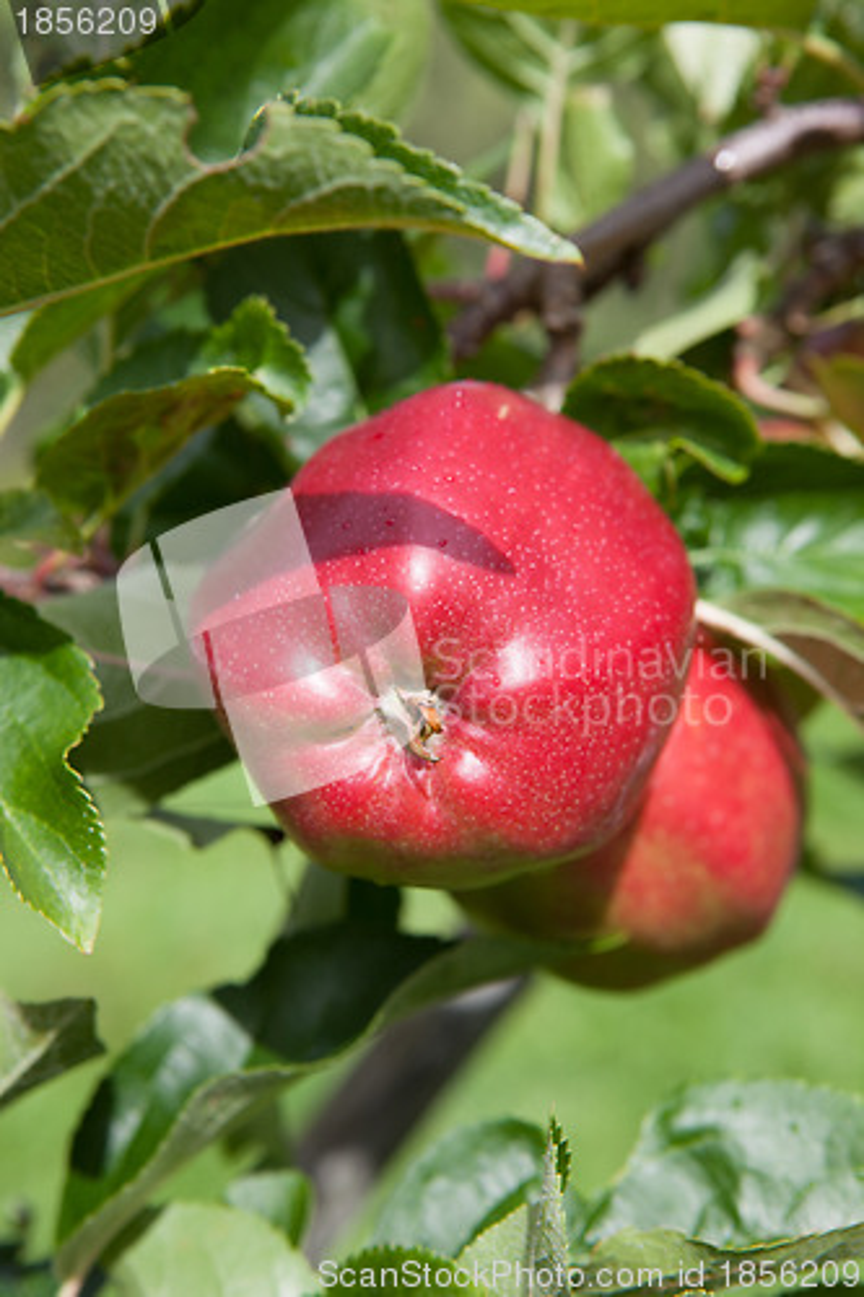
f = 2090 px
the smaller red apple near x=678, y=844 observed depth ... 0.35 metres
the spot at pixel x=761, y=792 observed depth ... 0.36 metres
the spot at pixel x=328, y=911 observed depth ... 0.36 metres
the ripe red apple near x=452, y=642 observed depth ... 0.28 metres
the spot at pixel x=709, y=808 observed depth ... 0.35 metres
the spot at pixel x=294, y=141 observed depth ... 0.26 metres
